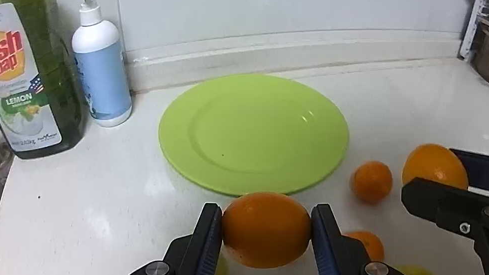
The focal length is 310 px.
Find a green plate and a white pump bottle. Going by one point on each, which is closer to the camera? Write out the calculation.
Green plate: pixel (189, 124), depth: about 36.3 cm
White pump bottle: pixel (100, 64), depth: about 31.1 cm
Comparison: 31.1 < 36.3
Closer: white pump bottle
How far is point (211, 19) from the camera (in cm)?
42.3
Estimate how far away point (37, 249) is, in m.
0.221
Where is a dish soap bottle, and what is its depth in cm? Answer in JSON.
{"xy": [24, 64], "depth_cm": 24.1}
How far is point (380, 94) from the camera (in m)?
0.466
